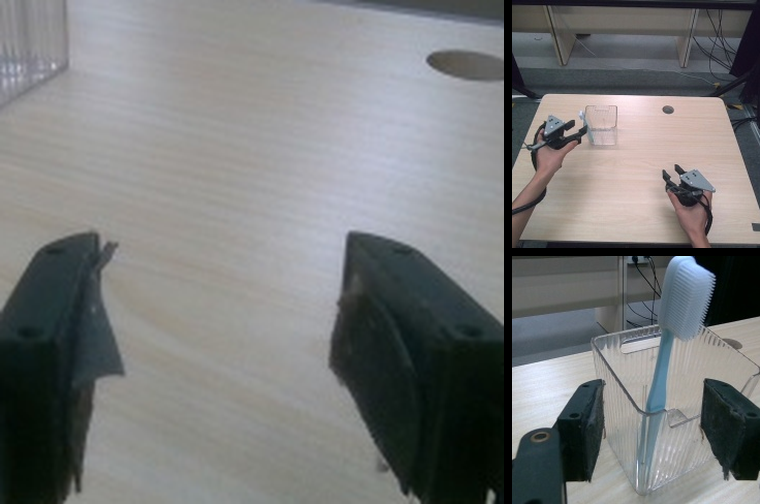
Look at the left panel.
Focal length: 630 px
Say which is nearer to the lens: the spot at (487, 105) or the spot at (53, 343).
the spot at (53, 343)
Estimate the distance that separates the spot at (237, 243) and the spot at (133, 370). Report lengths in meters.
0.07 meters
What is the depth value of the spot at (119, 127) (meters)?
0.29 meters
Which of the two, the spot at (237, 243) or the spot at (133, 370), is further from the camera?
the spot at (237, 243)
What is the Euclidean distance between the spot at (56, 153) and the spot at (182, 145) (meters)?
0.06 meters
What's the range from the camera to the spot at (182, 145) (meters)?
0.28 meters
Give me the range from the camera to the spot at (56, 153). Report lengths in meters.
0.27 meters
